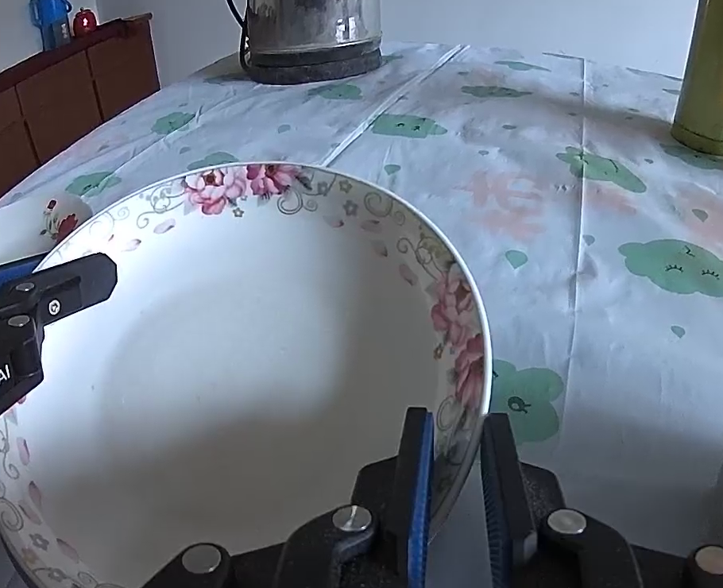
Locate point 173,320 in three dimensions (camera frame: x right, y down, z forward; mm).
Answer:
(-78, 11, 191)

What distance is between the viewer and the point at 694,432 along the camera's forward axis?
145 millimetres

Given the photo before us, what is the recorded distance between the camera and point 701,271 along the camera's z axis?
21.2 cm

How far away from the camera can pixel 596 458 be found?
145mm

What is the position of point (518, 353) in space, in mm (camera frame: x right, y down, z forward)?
(62, 24, 185)

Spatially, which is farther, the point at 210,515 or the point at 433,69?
the point at 433,69

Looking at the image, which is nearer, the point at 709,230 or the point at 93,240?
the point at 93,240

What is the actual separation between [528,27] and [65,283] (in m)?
1.717

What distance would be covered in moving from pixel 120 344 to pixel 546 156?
290 millimetres

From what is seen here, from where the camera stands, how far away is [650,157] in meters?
0.317

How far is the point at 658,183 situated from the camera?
284mm

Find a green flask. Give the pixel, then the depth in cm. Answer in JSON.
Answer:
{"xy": [721, 46], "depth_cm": 27.8}

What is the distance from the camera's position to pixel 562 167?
302 mm

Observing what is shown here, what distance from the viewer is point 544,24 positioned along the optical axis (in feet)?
4.632

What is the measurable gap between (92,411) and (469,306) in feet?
0.479

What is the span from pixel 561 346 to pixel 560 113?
11.32 inches

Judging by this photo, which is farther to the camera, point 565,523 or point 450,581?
point 450,581

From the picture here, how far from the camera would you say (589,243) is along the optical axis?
0.778 ft
